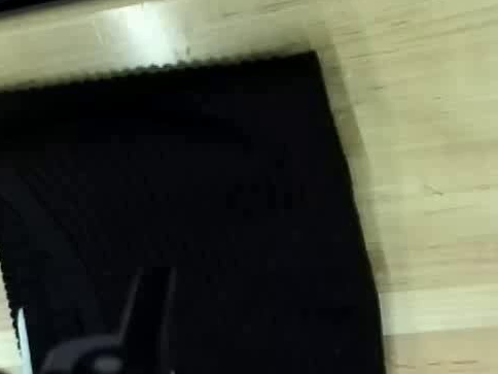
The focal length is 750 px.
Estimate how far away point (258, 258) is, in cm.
38.7
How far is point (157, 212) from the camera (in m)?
0.384
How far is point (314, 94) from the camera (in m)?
0.358
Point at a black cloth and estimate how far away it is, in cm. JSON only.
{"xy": [167, 167], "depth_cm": 37.6}
